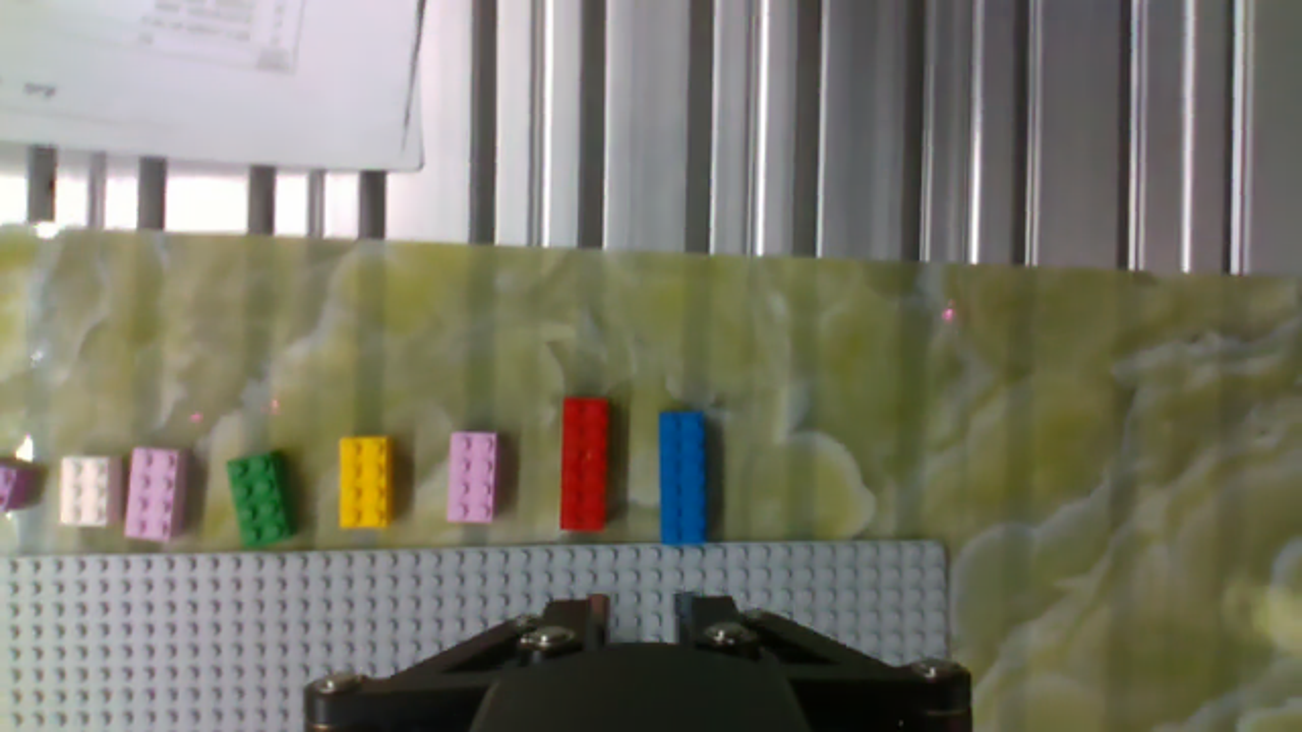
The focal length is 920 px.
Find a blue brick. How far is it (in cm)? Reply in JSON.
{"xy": [684, 501], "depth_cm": 33.1}
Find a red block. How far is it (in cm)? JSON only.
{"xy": [584, 434], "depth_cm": 32.8}
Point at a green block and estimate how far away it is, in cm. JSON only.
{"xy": [259, 480], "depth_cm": 32.5}
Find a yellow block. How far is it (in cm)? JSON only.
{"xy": [363, 450], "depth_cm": 32.6}
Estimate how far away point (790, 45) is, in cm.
34.2
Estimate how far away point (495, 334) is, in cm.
33.7
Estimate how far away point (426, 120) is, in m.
0.338
